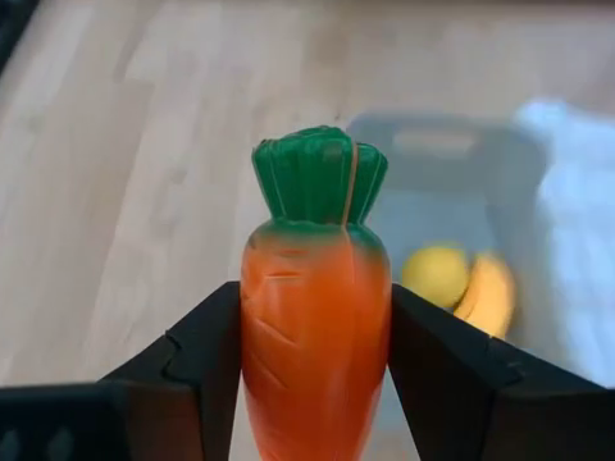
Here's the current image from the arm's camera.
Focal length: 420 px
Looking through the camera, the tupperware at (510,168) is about 31 cm away.
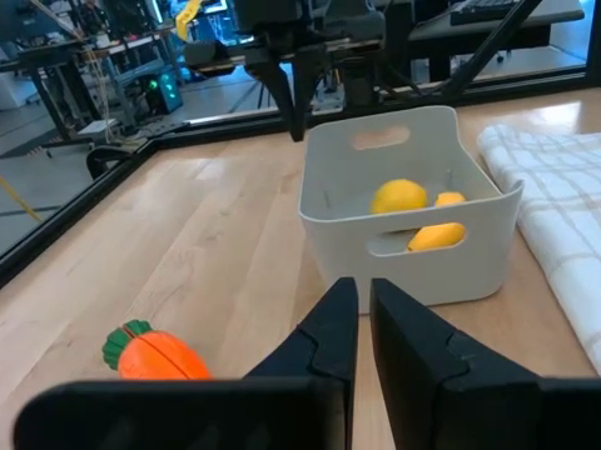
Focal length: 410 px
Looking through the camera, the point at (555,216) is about 29 cm away.
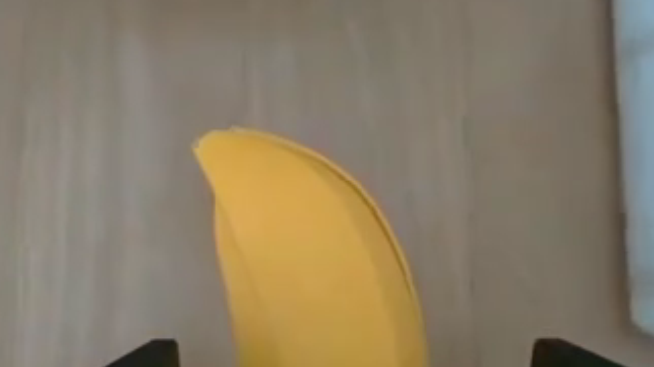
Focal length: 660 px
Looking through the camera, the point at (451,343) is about 14 cm away.
